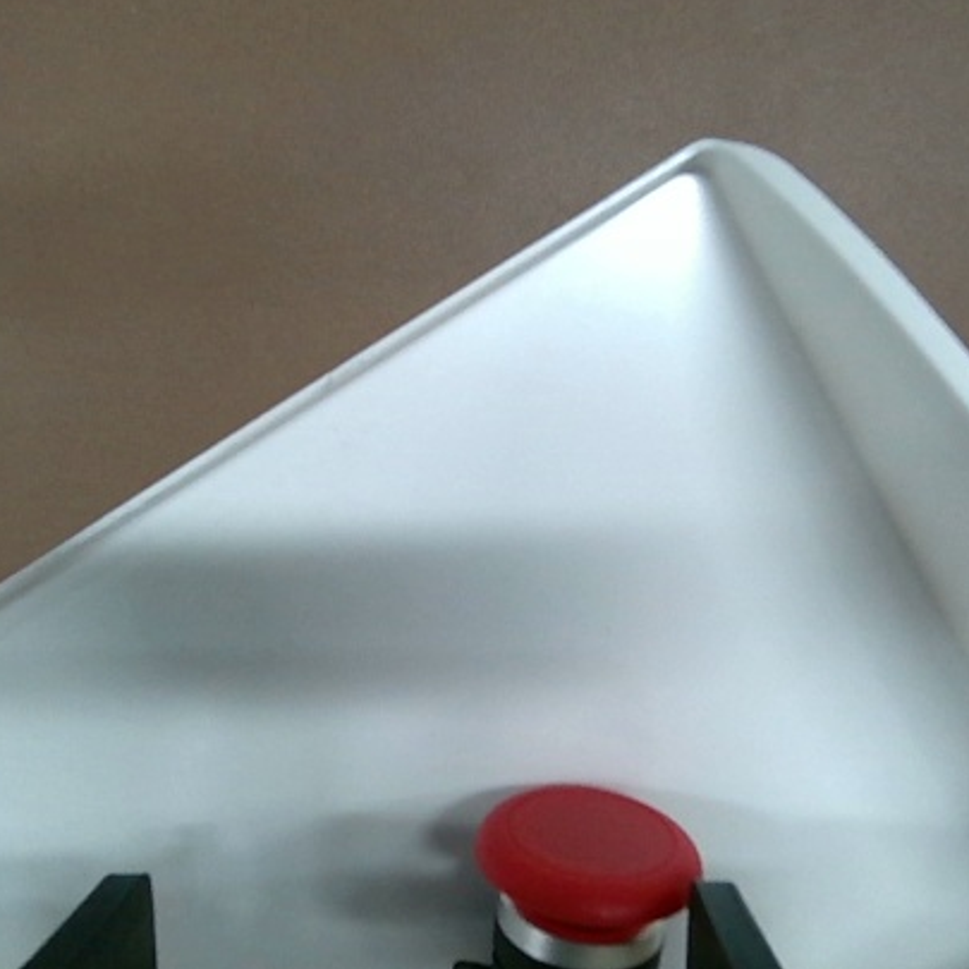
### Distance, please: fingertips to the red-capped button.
30 mm.

